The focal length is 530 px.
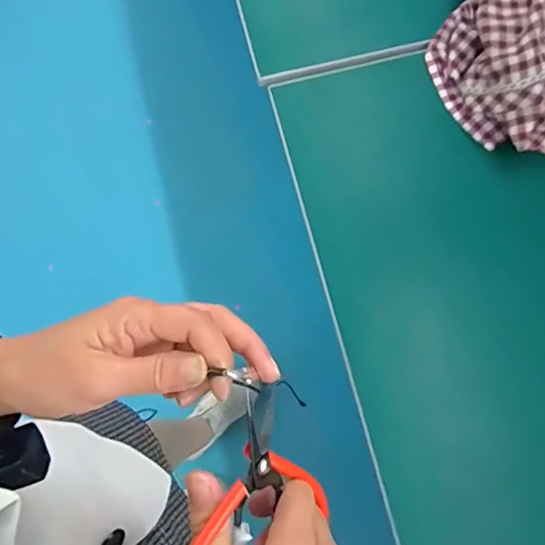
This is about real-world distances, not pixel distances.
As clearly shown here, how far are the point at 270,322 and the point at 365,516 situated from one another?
25.71 inches

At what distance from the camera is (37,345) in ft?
0.96

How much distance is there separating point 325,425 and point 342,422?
2.01 inches

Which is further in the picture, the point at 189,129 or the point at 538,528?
the point at 189,129

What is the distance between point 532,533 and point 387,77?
3.161 ft

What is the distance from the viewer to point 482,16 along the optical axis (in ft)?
1.71

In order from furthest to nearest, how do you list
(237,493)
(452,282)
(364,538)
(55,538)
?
(364,538) > (452,282) > (55,538) > (237,493)

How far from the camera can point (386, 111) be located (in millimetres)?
682

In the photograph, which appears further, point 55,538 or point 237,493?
point 55,538

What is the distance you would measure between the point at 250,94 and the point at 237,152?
0.20 meters

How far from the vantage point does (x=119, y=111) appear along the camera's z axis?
1.76 meters

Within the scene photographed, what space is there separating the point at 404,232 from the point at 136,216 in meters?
1.12

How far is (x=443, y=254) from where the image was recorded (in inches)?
39.04

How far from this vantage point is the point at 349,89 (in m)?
0.67

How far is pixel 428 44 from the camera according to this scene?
59.4 centimetres

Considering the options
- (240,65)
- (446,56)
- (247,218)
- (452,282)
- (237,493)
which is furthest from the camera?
(247,218)

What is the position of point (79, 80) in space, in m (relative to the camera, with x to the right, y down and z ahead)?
(-0.636, -0.639, 1.729)

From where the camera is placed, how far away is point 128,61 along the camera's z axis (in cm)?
170.3

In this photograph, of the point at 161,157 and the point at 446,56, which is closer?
the point at 446,56

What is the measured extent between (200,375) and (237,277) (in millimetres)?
1567

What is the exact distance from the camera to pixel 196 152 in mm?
1796

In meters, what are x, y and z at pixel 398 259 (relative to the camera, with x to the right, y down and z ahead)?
(0.252, -0.028, 1.049)

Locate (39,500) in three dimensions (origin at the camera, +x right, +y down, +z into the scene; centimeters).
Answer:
(-16.1, 15.6, 39.7)
